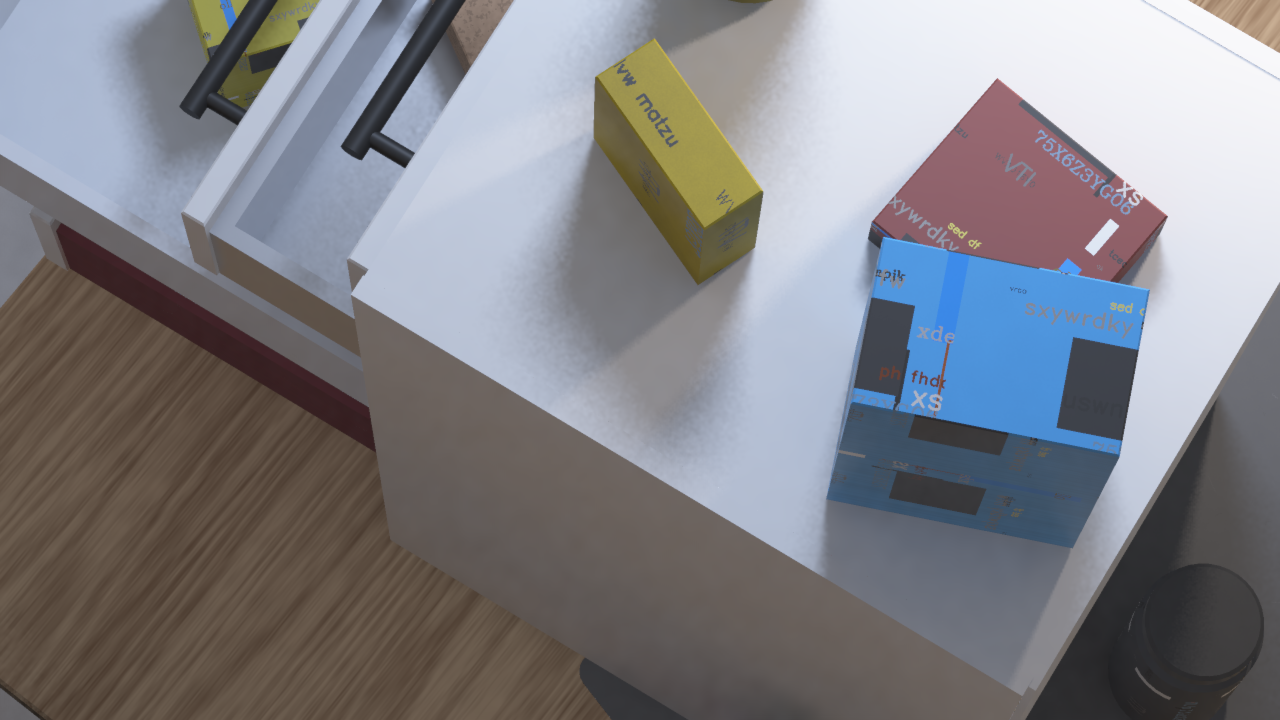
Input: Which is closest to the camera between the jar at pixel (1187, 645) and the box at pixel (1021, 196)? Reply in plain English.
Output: That's the box.
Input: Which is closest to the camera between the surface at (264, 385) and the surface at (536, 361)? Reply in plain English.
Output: That's the surface at (536, 361).
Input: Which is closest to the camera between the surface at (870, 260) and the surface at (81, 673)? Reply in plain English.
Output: That's the surface at (870, 260).
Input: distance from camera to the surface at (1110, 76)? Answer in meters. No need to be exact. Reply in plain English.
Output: 2.0m, roughly.
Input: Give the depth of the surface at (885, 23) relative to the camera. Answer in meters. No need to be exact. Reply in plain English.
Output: Its depth is about 2.0m.
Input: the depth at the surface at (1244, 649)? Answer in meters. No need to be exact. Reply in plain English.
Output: The depth is 2.3m.
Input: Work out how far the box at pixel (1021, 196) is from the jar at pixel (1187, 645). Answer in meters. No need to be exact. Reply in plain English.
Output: It's about 0.4m.
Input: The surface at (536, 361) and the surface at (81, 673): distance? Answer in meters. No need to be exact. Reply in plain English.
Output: About 0.6m, straight-line.
